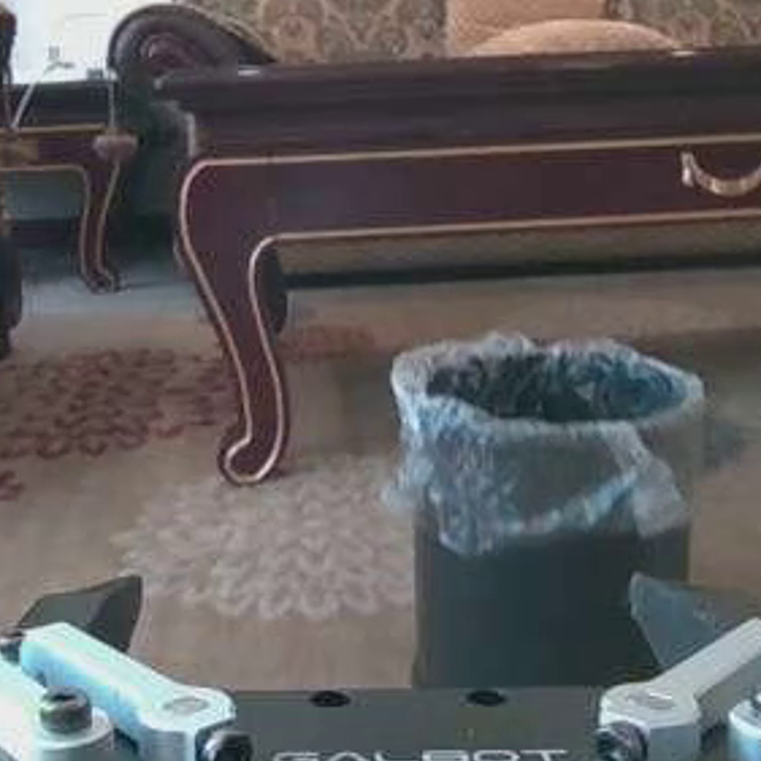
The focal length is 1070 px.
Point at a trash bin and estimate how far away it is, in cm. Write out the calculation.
Location: (551, 459)
Opposite edges: (413, 512), (686, 505)
Size in the image = √((686 − 413)² + (512 − 505)²) = 273 px
Actual size ≈ 19.7 cm
Distance = focal length × actual size ÷ size in the image = 1070 × 19.7 ÷ 273 = 77.2 cm
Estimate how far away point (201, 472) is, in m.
1.418
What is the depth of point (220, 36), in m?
2.401
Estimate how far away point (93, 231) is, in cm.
258.6
